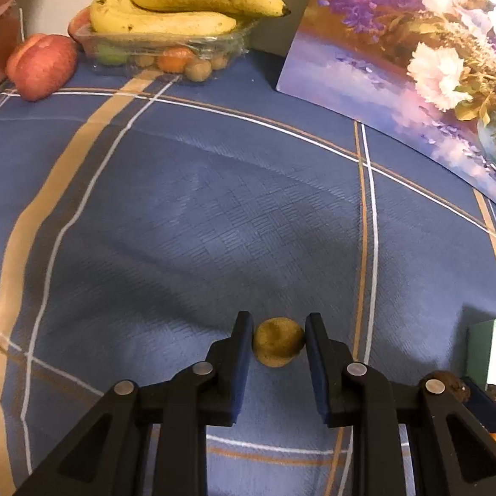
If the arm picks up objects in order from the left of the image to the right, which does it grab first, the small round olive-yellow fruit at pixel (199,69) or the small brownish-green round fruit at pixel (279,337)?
The small round olive-yellow fruit
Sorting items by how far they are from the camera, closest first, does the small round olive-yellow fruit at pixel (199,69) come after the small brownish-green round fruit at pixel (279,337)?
Yes
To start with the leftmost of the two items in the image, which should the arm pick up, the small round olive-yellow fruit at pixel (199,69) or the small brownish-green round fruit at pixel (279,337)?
The small round olive-yellow fruit
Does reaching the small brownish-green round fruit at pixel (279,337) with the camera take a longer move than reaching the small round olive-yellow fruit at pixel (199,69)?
No
